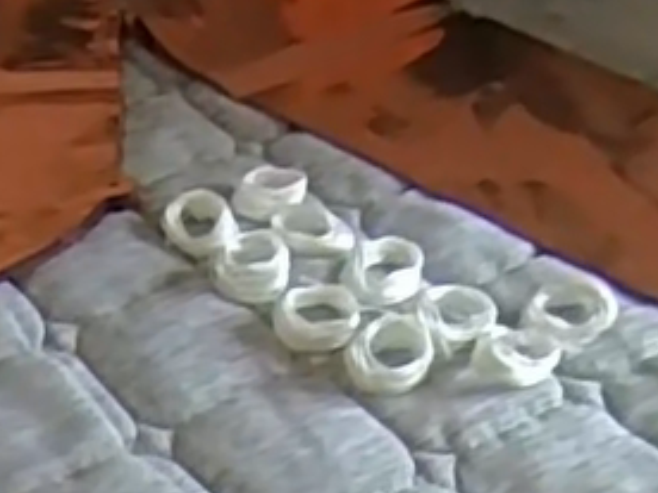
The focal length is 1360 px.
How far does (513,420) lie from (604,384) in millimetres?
39

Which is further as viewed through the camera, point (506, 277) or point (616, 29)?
point (616, 29)

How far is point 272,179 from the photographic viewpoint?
0.551m

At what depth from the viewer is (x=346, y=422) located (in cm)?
45.6

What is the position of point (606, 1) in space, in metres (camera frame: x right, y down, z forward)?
(0.129, -0.115, 0.671)

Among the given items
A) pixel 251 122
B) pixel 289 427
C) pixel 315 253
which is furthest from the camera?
pixel 251 122

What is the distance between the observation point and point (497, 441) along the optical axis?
0.454 meters

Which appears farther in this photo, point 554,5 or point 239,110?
point 554,5

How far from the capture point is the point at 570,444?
453mm

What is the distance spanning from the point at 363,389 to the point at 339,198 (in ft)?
0.386

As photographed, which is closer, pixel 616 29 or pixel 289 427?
pixel 289 427

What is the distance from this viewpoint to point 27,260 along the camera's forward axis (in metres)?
0.518

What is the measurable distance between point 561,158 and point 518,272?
106 mm

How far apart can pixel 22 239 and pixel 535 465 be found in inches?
8.47

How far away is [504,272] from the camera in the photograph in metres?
0.527

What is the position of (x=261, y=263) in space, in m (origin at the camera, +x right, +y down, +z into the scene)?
(-0.025, 0.006, 0.508)

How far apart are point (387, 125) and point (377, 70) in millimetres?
59

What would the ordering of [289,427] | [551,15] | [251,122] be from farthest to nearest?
1. [551,15]
2. [251,122]
3. [289,427]

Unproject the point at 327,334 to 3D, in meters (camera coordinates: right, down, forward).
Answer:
(-0.001, 0.031, 0.484)

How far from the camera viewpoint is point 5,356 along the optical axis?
18.94 inches

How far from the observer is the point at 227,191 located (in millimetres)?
543

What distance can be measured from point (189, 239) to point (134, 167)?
0.063 m

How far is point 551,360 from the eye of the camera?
1.559ft
